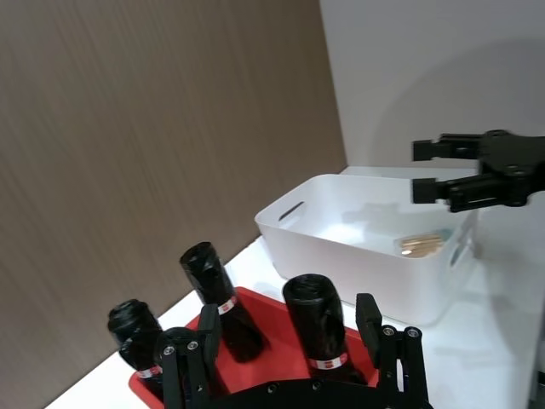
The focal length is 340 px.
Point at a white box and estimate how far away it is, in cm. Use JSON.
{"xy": [337, 227], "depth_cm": 66.8}
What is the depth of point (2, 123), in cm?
39.2
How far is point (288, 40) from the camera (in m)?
0.73
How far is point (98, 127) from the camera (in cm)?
47.1
